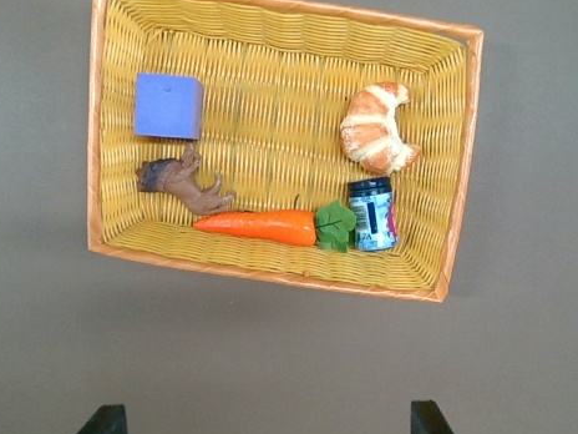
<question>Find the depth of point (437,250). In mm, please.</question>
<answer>522 millimeters</answer>
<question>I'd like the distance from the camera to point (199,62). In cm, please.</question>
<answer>54.8 centimeters</answer>
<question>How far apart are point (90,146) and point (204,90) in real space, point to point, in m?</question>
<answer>0.139 meters</answer>
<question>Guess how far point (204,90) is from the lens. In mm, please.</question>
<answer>550 millimeters</answer>
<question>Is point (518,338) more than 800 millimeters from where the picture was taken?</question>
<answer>no</answer>
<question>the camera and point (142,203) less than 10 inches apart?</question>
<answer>no</answer>
